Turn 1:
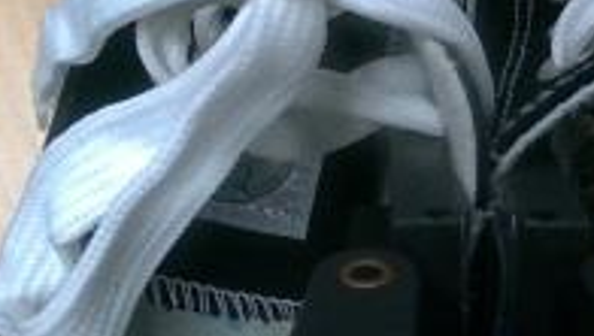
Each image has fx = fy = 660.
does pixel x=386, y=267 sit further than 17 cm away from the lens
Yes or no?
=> no
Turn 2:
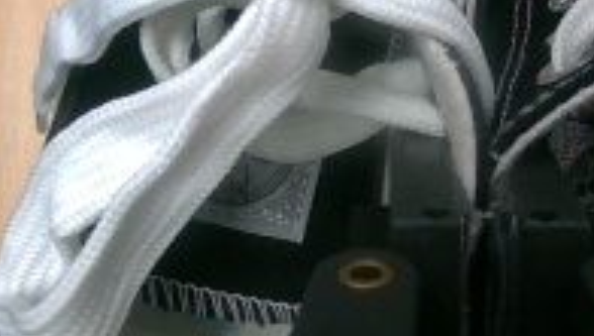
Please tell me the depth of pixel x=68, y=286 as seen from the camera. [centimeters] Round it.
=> 9 cm
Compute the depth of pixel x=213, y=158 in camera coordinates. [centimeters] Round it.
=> 9 cm
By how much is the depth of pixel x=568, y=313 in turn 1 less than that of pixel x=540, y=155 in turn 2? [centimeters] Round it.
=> 2 cm
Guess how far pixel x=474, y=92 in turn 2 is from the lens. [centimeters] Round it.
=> 9 cm
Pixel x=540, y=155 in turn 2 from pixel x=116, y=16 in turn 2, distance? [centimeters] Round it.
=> 6 cm
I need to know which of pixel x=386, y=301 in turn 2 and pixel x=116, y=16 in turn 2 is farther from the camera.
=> pixel x=116, y=16 in turn 2
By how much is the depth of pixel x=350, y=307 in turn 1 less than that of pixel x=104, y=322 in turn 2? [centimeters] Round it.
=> 3 cm
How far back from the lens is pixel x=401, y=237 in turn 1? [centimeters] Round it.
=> 8 cm
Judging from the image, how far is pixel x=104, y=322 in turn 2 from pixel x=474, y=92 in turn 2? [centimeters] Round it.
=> 6 cm
